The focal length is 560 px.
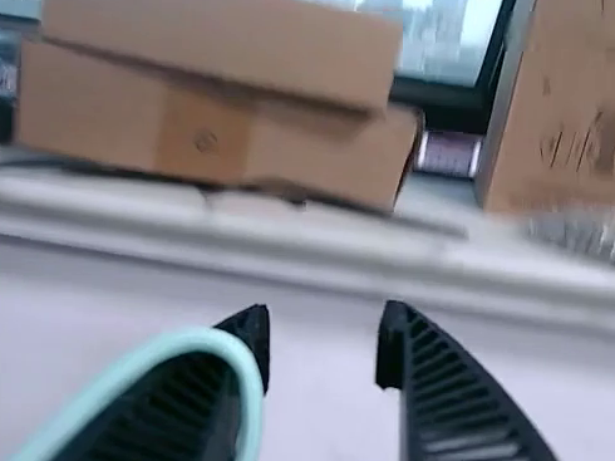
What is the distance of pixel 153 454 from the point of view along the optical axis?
0.088m

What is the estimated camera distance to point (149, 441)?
0.090m

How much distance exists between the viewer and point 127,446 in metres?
0.088

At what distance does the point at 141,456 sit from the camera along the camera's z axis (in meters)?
0.087
